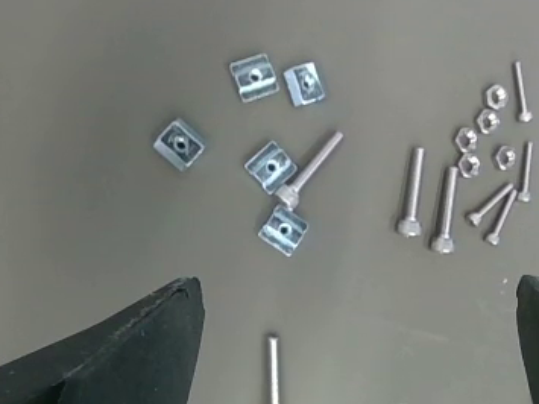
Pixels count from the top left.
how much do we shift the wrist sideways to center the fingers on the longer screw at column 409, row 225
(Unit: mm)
right: 28
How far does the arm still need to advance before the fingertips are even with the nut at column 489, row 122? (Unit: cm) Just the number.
17.9
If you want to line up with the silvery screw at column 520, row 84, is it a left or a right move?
right
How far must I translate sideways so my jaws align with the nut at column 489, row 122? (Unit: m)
right: 0.075
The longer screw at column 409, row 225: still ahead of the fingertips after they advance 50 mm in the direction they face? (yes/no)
Yes.
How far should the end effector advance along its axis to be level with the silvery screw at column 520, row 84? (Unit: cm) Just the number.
20.1
